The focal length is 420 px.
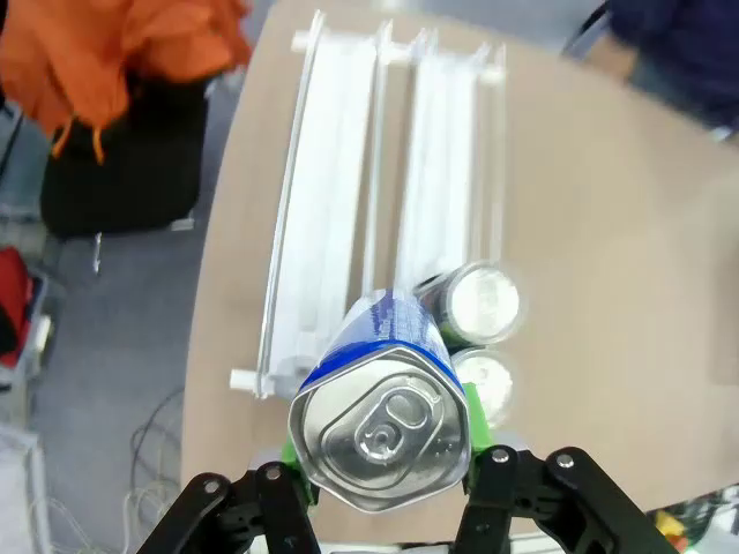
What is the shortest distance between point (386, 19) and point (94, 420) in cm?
144.3

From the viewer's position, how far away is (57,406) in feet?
3.75

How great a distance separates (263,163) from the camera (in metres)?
0.40

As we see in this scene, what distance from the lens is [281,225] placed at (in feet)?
1.29

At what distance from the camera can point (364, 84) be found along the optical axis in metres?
0.41

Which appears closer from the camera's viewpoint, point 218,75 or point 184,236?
point 218,75

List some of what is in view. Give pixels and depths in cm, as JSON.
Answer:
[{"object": "blue-and-white can", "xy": [383, 406], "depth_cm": 11.3}, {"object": "white dispenser", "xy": [335, 230], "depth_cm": 40.0}]

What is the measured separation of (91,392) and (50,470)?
391 mm

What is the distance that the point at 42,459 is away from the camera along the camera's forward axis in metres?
1.10

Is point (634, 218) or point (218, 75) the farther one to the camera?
point (218, 75)

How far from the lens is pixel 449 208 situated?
0.42 m

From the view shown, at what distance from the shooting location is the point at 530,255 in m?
0.44

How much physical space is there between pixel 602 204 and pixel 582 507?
468 millimetres

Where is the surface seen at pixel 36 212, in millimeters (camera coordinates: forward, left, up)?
(1166, 1279, 321)

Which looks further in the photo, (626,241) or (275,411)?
(626,241)

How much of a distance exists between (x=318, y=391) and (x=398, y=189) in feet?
1.10

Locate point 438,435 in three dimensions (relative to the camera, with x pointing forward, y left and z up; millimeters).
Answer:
(114, -17, -39)

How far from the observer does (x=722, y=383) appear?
484 millimetres
